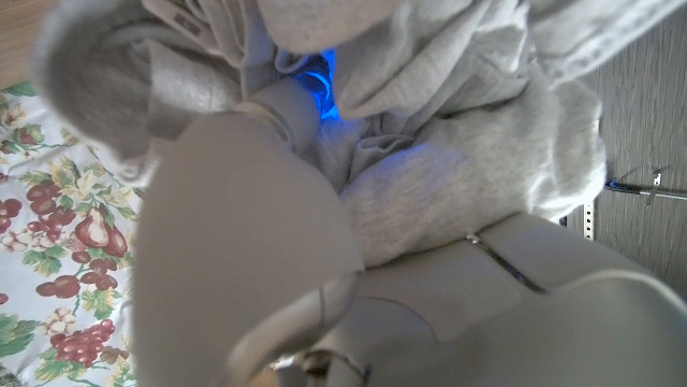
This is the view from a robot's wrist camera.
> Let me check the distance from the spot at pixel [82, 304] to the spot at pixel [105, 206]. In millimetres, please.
roughly 196 mm
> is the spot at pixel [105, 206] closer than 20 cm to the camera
No.
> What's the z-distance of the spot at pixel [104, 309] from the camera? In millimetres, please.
Maybe 458 mm.
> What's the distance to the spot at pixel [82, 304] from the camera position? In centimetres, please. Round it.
44 cm or so.
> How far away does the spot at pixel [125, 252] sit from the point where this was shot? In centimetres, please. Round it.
It's about 42 cm away.
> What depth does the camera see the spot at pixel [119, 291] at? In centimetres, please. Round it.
45 cm.
